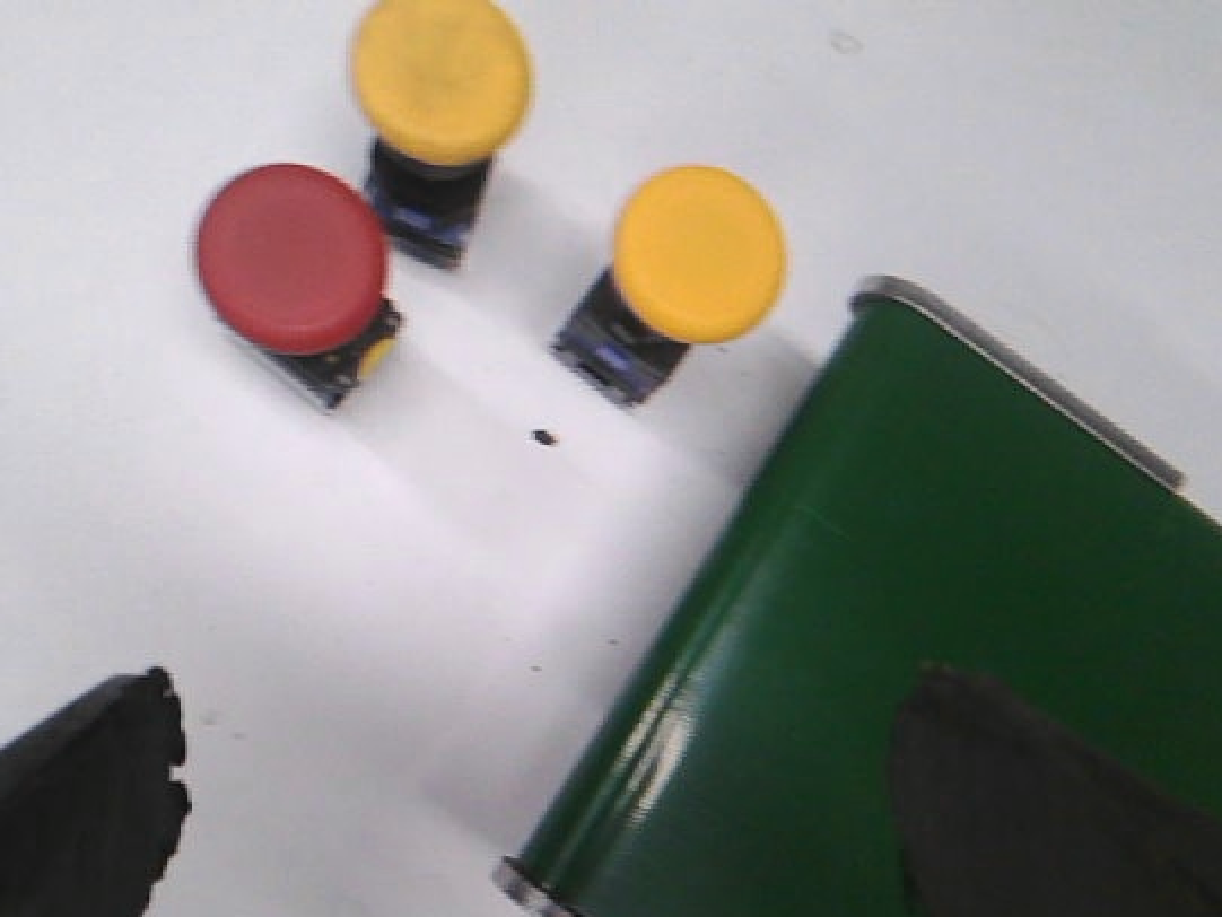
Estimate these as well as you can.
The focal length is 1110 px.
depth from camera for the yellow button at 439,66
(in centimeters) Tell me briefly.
From where the picture was taken, the yellow button at 439,66 is about 23.1 centimeters away.
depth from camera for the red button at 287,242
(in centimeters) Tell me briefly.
From where the picture was taken, the red button at 287,242 is about 22.2 centimeters away.
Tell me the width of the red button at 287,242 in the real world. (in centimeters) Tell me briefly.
In reality, the red button at 287,242 is 3.7 centimeters wide.
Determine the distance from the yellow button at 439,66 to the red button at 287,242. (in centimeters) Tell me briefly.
From the yellow button at 439,66 to the red button at 287,242 it is 4.9 centimeters.
